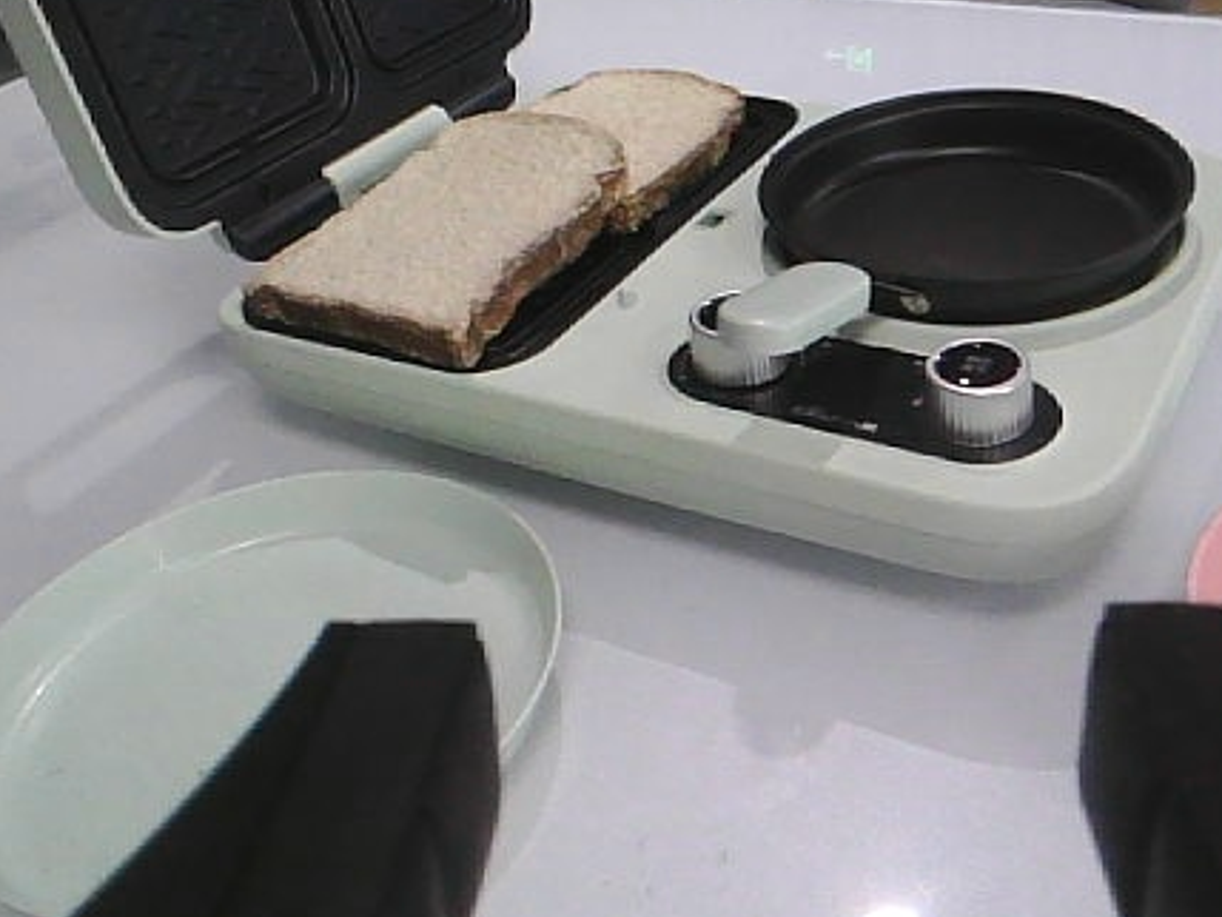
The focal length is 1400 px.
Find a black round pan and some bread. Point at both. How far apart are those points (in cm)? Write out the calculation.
Black round pan: pixel (987, 209), depth ≈ 55.9 cm
Bread: pixel (425, 266), depth ≈ 50.7 cm
Gap in the image plane ≈ 21.3 cm
Depth gap = 55.9 − 50.7 = 5.2 cm
Distance = √(gap in the image plane² + depth gap²) = √(21.3² + 5.2²) = 21.9 cm
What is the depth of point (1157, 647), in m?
0.11
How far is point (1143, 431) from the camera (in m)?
0.42
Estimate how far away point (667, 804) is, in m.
0.39
